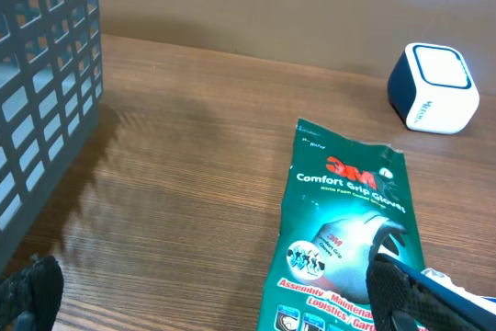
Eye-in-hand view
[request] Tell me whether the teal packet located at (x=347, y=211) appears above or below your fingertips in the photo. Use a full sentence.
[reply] In the photo, the teal packet located at (x=347, y=211) is above the fingertips.
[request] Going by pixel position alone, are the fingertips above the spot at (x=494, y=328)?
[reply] Yes.
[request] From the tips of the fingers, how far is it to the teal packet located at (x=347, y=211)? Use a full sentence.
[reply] The teal packet located at (x=347, y=211) lies roughly 0.221 metres from the fingertips.
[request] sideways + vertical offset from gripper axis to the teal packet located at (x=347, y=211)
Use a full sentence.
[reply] In the gripper's own frame, pointing the fingers straight at the teal packet located at (x=347, y=211) calls for a shift of 0.123 metres to the right and 0.089 metres down.
